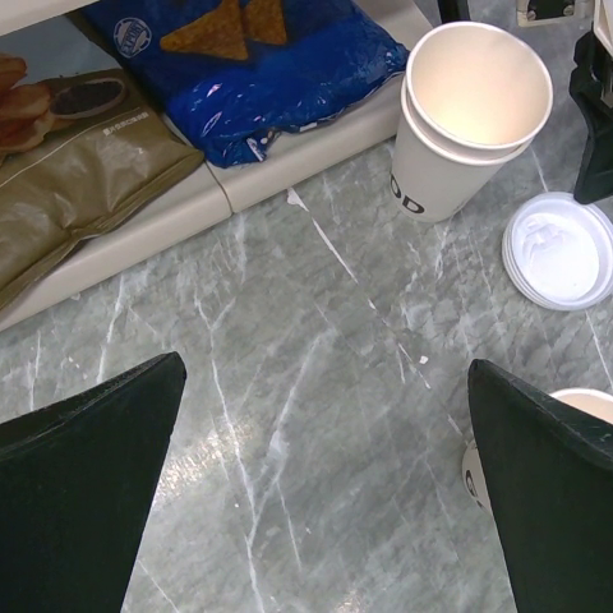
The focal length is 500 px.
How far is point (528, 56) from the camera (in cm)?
29.8
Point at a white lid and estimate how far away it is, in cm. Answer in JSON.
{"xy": [562, 249], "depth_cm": 38.9}
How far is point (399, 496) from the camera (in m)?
0.342
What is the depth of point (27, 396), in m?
0.335
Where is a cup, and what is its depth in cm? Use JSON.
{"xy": [476, 90], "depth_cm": 31.3}
